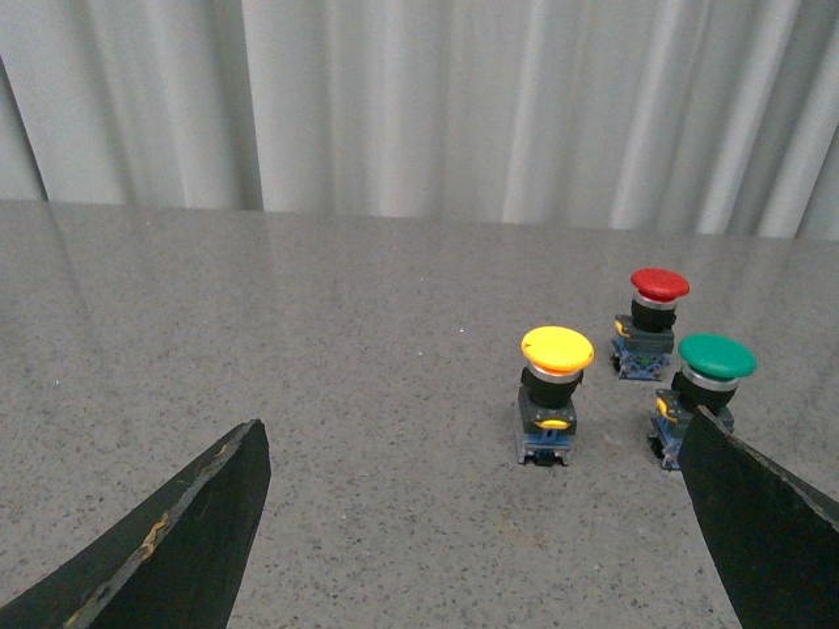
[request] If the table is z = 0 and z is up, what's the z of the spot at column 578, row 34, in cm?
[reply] 22.2 centimetres
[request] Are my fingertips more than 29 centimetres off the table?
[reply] no
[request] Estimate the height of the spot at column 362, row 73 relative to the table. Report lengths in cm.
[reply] 17.3 centimetres
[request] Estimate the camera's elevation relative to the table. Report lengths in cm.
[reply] 22.2 centimetres
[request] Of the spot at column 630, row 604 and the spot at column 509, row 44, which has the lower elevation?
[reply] the spot at column 630, row 604
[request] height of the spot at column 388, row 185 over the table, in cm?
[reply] 4.5 centimetres
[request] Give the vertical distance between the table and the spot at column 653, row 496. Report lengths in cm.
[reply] 0.0 centimetres
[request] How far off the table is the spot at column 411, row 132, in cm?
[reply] 10.9 centimetres
